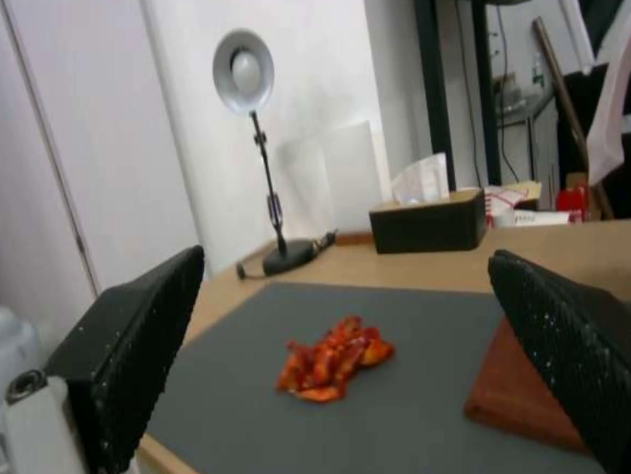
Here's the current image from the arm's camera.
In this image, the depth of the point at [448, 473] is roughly 312 millimeters.
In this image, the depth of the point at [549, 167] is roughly 2080 millimeters.
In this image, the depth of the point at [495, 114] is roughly 1256 millimeters.
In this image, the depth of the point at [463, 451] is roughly 326 millimeters.
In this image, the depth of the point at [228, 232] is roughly 1369 millimeters.
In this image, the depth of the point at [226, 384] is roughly 541 millimeters.
